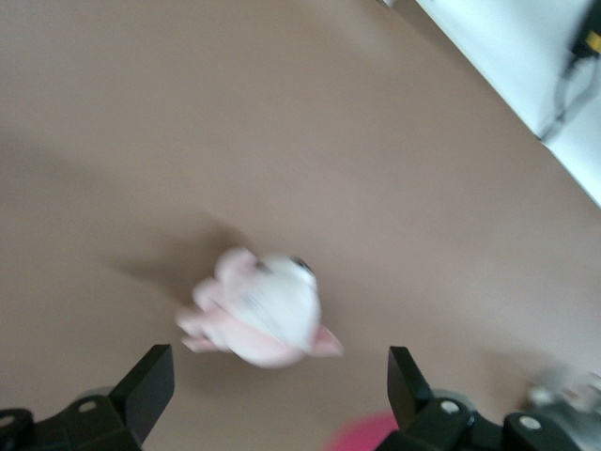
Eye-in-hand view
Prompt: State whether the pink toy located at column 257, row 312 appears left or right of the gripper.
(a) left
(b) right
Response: (a)

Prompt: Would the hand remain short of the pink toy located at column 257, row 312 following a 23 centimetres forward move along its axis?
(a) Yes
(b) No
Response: (b)

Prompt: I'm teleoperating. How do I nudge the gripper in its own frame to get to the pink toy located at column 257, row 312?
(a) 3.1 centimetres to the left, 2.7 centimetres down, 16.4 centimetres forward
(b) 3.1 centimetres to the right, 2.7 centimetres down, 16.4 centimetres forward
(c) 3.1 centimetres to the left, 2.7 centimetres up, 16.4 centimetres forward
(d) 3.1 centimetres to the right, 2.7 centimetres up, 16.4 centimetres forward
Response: (a)

